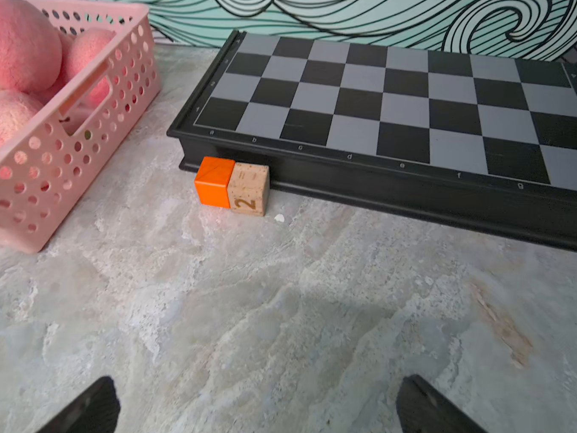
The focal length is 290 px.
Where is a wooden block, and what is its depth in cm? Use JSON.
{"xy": [248, 186], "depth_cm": 23.0}
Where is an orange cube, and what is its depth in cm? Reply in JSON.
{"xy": [214, 172], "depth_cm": 24.2}
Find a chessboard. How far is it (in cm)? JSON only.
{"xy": [492, 125], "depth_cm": 23.6}
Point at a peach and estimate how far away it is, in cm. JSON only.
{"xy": [7, 37], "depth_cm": 24.1}
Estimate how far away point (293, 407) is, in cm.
17.9
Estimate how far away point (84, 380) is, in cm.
19.2
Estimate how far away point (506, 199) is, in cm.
20.9
